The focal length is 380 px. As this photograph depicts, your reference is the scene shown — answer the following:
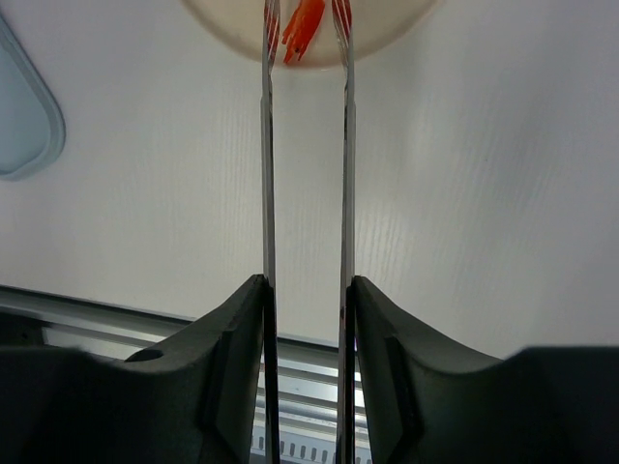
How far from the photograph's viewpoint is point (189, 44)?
0.864 feet

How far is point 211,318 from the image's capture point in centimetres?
10.0

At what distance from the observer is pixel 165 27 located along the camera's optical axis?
26.1 cm

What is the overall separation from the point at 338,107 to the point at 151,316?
0.253 m

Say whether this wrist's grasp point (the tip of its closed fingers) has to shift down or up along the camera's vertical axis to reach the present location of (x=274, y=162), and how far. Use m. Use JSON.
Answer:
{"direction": "up", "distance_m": 0.074}

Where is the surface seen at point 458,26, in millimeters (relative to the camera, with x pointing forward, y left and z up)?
(235, -91, 132)

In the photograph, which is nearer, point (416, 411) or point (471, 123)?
point (416, 411)

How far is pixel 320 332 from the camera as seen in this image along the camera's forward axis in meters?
0.331

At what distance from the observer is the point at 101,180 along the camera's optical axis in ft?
1.023

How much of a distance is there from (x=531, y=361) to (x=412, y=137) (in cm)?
24.6

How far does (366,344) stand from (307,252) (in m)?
0.193

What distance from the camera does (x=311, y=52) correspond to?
247mm

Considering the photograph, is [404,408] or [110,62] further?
[110,62]

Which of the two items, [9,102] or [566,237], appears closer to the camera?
[566,237]

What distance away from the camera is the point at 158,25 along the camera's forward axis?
0.859ft

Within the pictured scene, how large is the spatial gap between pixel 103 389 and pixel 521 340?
33.4 cm

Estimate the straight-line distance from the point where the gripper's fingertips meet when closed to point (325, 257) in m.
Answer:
0.156

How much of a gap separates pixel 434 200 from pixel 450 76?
8.4 centimetres

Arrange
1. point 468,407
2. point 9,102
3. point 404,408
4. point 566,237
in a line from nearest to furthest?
point 468,407 → point 404,408 → point 566,237 → point 9,102

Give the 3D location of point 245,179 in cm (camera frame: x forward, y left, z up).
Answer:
(29.2, 5.3, 4.4)

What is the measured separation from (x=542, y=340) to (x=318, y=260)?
0.191 m

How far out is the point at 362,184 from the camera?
0.917 ft

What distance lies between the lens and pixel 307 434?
14.68 inches

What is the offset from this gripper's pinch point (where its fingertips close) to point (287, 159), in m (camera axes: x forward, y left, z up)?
(0.132, 0.017, 0.076)

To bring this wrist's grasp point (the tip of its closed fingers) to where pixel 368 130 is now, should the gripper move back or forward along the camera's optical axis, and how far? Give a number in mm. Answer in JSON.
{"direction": "forward", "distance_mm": 116}

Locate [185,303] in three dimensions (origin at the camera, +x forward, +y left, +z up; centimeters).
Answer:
(34.2, 11.6, -6.1)

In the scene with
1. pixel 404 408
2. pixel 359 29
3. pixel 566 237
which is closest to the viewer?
pixel 404 408
